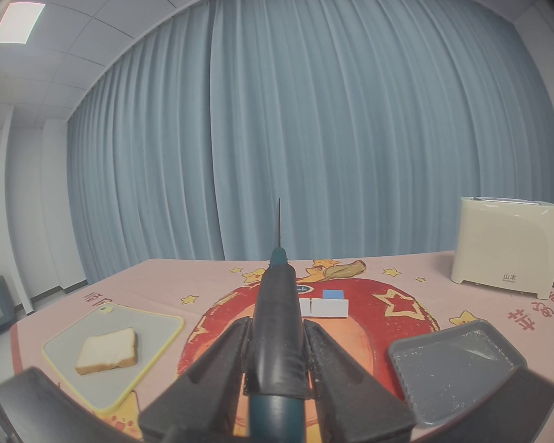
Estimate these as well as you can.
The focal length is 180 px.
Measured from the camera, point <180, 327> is 0.226 meters away.
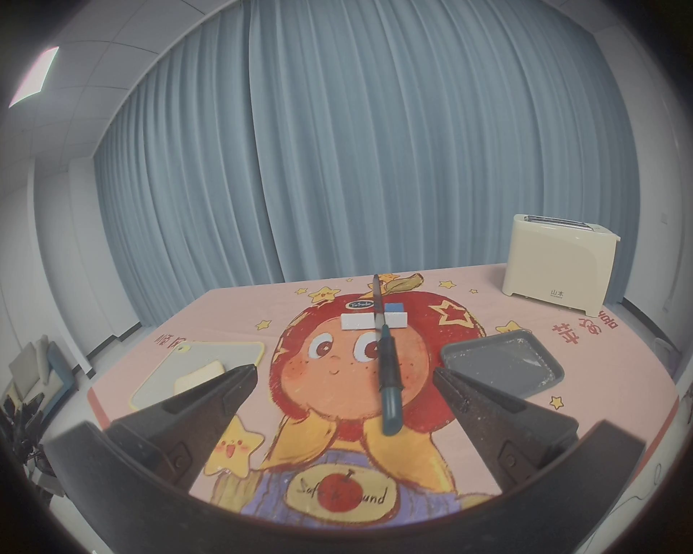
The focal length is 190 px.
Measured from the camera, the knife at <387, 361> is 0.192 meters away.
